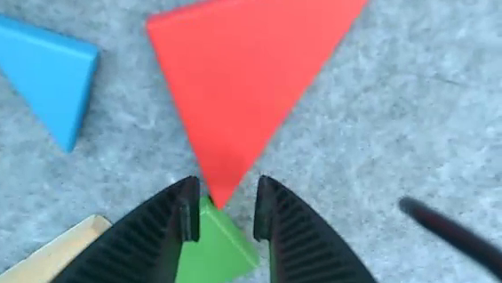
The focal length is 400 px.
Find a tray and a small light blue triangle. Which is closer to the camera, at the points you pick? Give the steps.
Tray: at (40, 269), depth ≈ 14.4 cm
Small light blue triangle: at (40, 70), depth ≈ 10.8 cm
Comparison: 10.8 < 14.4
Answer: small light blue triangle
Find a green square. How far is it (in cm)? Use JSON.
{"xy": [213, 248], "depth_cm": 14.4}
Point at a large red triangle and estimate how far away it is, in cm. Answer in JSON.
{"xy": [257, 52], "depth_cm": 11.0}
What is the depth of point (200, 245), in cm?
14.3
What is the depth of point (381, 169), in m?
0.141
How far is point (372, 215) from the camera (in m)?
0.152
